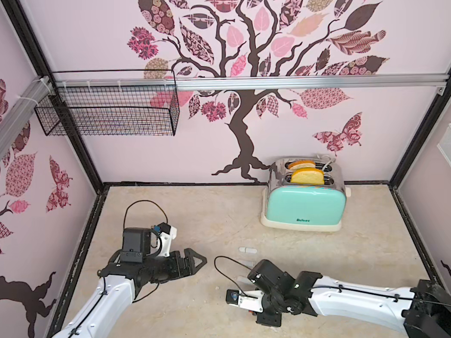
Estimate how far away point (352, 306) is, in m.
0.535
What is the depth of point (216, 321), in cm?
88.9
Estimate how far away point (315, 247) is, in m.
1.052
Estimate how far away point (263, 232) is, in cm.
108.8
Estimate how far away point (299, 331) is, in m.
0.869
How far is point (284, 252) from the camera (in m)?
1.035
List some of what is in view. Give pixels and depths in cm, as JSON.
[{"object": "mint green toaster", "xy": [301, 195], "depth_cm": 98.3}]
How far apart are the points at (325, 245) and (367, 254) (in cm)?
13.7
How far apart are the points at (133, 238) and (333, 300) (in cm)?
42.9
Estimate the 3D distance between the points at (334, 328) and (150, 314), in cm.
52.5
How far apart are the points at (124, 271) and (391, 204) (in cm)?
100.2
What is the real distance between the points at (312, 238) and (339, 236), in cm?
9.2
